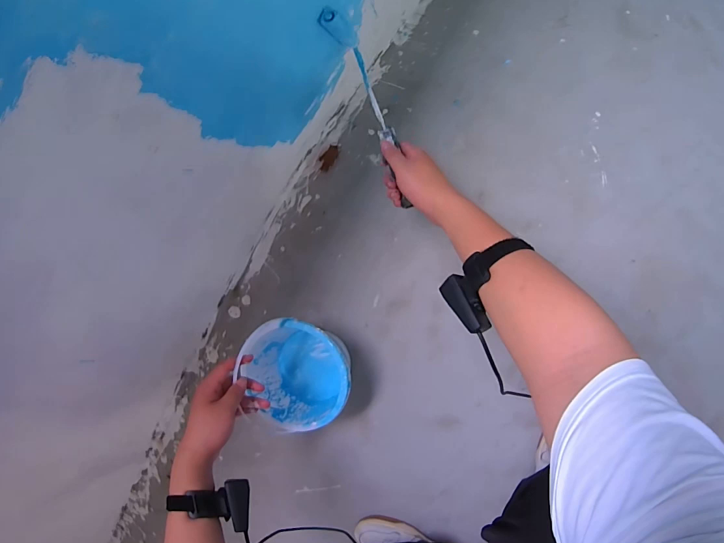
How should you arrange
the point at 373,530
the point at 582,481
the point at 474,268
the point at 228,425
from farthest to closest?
the point at 373,530 → the point at 228,425 → the point at 474,268 → the point at 582,481

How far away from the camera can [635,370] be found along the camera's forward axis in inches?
9.26

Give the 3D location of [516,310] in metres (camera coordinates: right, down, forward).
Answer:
(0.132, 0.036, 0.328)

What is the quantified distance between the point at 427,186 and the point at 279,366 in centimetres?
41.9

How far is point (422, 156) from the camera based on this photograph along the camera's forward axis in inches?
19.79

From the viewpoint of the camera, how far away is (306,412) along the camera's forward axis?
2.128ft

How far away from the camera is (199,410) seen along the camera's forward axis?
1.489 ft

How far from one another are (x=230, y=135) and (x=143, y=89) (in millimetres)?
166

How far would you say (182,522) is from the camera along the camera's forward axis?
1.192ft

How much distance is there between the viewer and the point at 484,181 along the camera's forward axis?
64.0 centimetres

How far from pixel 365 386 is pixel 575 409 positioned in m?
0.498

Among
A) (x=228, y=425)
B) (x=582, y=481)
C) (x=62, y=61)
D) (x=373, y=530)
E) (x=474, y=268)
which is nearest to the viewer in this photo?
(x=582, y=481)

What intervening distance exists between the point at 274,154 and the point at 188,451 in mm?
459

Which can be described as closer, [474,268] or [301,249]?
[474,268]

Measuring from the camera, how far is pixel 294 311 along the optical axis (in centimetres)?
73.6

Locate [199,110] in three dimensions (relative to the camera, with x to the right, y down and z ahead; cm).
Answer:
(-19.1, -18.3, 41.5)

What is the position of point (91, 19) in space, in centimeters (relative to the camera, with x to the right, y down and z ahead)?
(-22.6, -19.9, 22.7)

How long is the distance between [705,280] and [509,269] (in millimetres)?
516

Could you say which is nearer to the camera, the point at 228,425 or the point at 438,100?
the point at 228,425

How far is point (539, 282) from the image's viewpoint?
12.33 inches

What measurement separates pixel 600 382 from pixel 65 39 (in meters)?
0.486

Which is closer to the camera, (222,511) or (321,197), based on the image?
(222,511)

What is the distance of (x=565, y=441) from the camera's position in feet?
0.761
